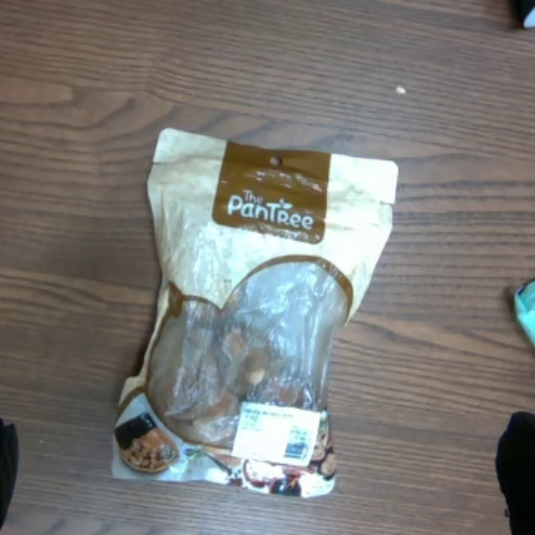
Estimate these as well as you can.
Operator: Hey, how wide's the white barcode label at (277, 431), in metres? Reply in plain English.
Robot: Side to side, the width of the white barcode label at (277, 431) is about 0.047 m.
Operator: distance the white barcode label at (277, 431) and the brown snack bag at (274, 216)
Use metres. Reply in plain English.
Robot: The actual distance between the white barcode label at (277, 431) and the brown snack bag at (274, 216) is close to 0.132 m.
